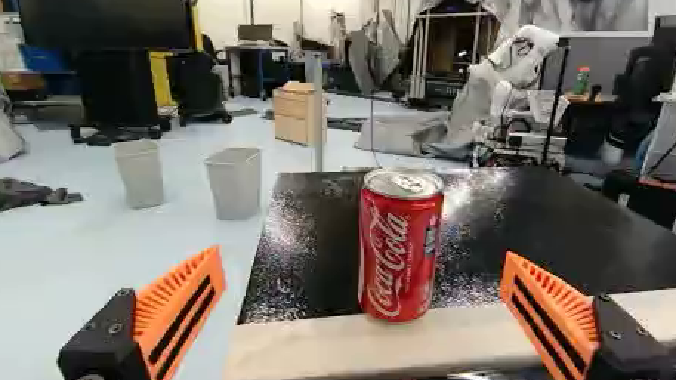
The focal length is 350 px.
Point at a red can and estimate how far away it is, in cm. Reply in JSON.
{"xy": [400, 209], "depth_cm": 22.6}
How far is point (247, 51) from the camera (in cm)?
687.9
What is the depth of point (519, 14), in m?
3.555
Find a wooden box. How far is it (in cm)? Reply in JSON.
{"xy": [295, 102], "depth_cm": 360.4}
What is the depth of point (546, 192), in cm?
51.5
